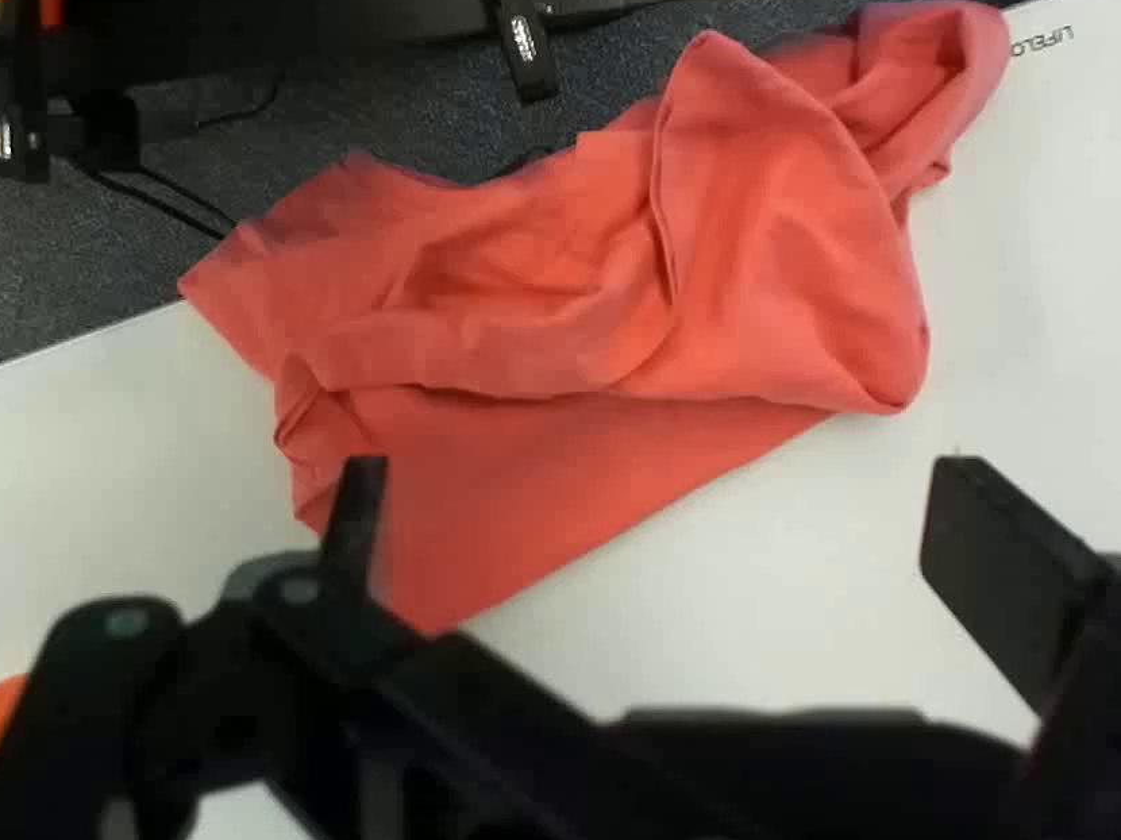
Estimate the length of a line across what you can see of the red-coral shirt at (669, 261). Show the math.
Physical size ≈ 38.7 cm
Edges: (282, 450), (981, 110)
Size in pixels = √((981 − 282)² + (450 − 110)²) = 777 px
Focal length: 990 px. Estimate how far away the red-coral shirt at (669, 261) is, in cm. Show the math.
Distance from the camera = focal length × physical size / size in pixels = 990 × 38.7 / 777 = 49.3 cm
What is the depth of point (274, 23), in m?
0.465
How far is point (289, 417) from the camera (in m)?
0.529
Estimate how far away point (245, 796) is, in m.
0.644
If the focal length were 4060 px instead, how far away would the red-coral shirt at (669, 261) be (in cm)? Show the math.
Distance from the camera = focal length × physical size / size in pixels = 4060 × 38.7 / 777 = 202.2 cm
